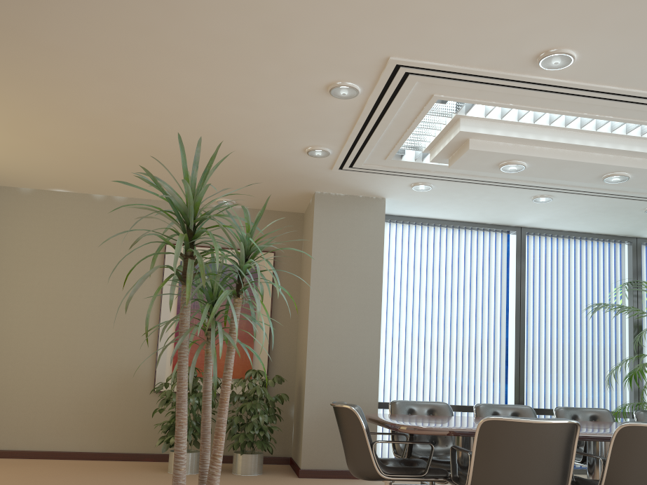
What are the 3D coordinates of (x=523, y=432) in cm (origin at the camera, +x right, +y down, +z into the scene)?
(119, 113, 358)

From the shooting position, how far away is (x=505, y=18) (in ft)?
11.5

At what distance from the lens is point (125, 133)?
17.9 ft

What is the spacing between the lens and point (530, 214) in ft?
23.9

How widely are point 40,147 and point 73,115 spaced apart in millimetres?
1004

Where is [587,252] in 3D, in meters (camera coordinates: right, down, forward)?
(3.45, 0.13, 8.07)

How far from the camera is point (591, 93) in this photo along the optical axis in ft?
14.0

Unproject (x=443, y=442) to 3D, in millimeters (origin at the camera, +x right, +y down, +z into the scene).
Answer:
(1121, 1865, 5609)

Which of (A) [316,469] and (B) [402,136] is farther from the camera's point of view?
(A) [316,469]

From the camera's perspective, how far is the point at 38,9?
12.1 feet

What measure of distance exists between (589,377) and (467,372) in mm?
1641

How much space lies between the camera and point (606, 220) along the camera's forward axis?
7.35m

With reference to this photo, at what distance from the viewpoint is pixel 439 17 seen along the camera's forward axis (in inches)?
140

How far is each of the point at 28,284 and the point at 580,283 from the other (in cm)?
674

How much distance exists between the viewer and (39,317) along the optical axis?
22.9 feet

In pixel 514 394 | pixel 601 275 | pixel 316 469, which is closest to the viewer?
pixel 316 469

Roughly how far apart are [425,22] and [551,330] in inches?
210

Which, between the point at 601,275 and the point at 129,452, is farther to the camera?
the point at 601,275

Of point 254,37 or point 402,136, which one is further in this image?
point 402,136

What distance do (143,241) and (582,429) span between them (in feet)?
17.0

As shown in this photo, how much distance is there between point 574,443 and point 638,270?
16.5 ft

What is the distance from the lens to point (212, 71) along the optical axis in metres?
4.29

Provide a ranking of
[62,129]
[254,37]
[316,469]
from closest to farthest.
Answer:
1. [254,37]
2. [62,129]
3. [316,469]
